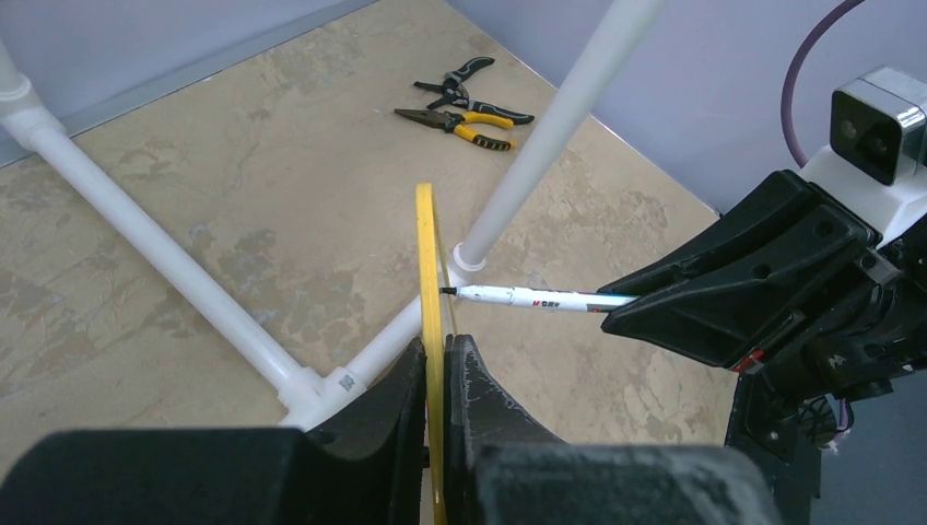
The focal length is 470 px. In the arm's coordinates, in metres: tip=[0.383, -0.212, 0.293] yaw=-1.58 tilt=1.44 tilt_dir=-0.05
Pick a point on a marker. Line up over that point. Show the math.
Marker: at (600, 301)
Spot straight below the gripper: (343, 483)
Error right in the image: about 0.097 m
Error up in the image: about 0.060 m
Image right, in the arm's axes = (cos(yaw), sin(yaw)) = (cos(-1.58), sin(-1.58)) = (-0.009, -1.000)
Image up, in the arm's axes = (-sin(yaw), cos(yaw)) = (1.000, -0.009)
Move = error right * image right + error up * image up = 0.097 * (-0.009, -1.000) + 0.060 * (1.000, -0.009) = (0.059, -0.098) m
Target = tip + move = (0.383, -0.212) + (0.059, -0.098) = (0.442, -0.310) m
Distance to move = sqrt(0.059^2 + (-0.098)^2) = 0.114 m
Lined up already (within 0.02 m)? 0.114 >= 0.02, so no
